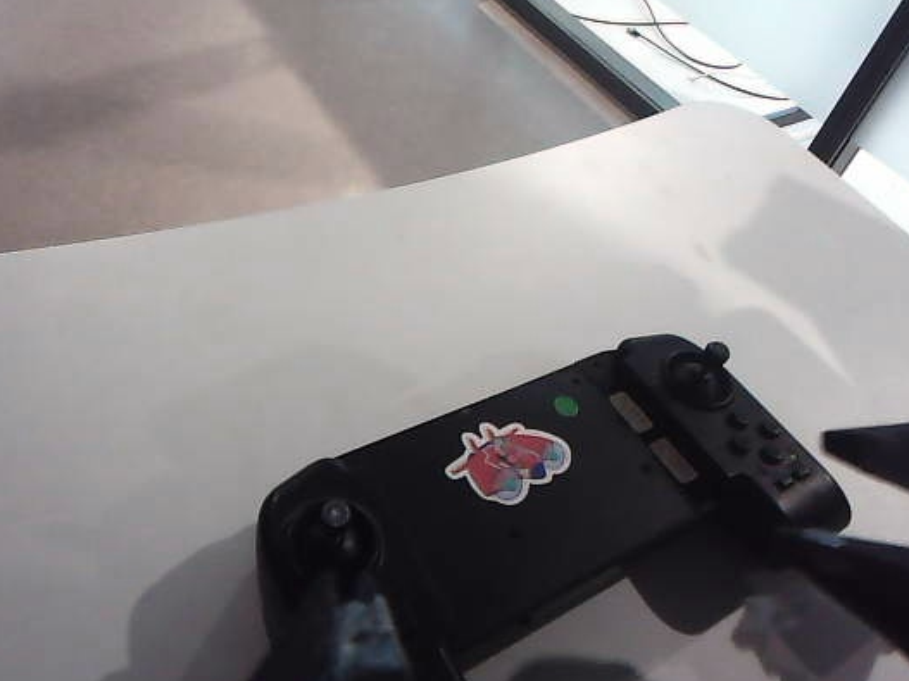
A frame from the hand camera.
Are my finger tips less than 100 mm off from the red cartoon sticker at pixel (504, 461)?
no
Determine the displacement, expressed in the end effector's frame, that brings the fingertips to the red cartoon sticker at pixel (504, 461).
right 40 mm, down 120 mm, forward 163 mm
